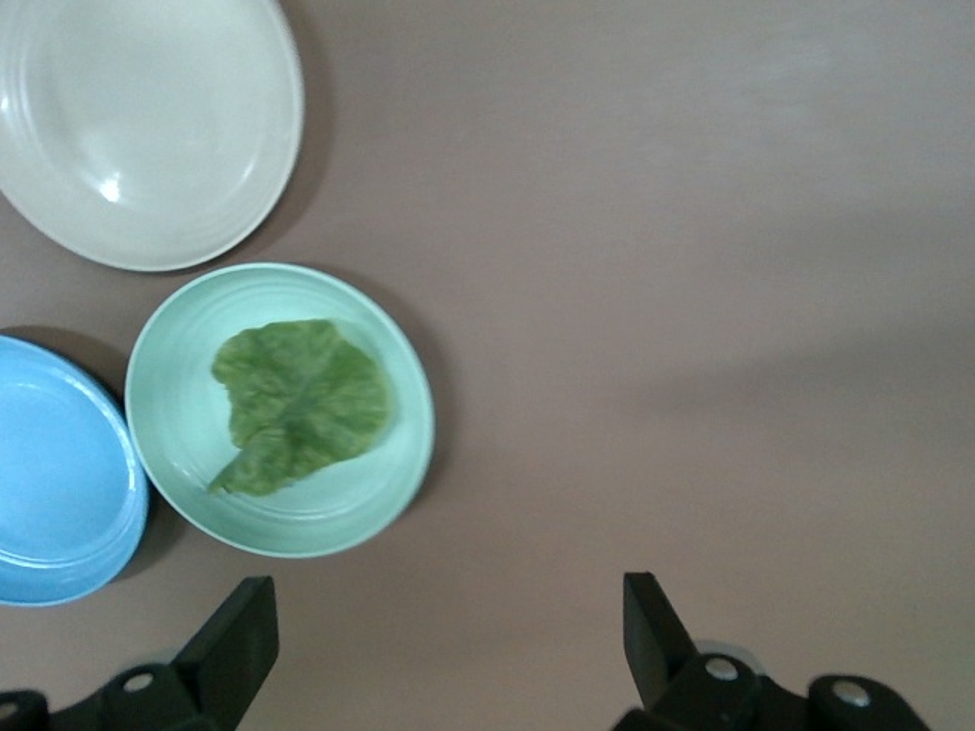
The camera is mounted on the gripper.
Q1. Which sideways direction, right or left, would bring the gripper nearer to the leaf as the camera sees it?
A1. Left

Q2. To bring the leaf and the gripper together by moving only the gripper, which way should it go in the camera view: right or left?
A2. Left

